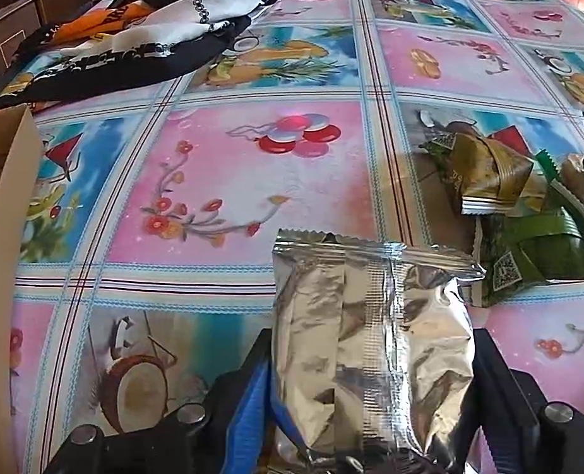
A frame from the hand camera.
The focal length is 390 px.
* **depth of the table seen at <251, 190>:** 19.2 centimetres
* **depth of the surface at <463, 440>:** 8.3 centimetres
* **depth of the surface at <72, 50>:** 32.4 centimetres
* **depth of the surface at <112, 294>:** 16.0 centimetres
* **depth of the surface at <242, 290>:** 15.7 centimetres
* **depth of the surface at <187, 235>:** 17.7 centimetres
